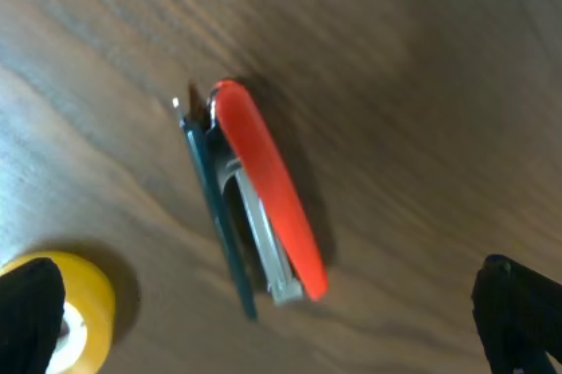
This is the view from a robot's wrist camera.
pointing at the yellow tape roll: required horizontal and vertical move
A. left: 7.2 centimetres / up: 7.9 centimetres
B. right: 7.2 centimetres / up: 7.9 centimetres
C. right: 7.2 centimetres / down: 7.9 centimetres
D. left: 7.2 centimetres / down: 7.9 centimetres
Answer: D
How far past the fingertips, in the pointing direction, is the yellow tape roll?
A. 4.9 centimetres
B. 2.7 centimetres
C. 8.8 centimetres
D. 15.8 centimetres
Answer: A
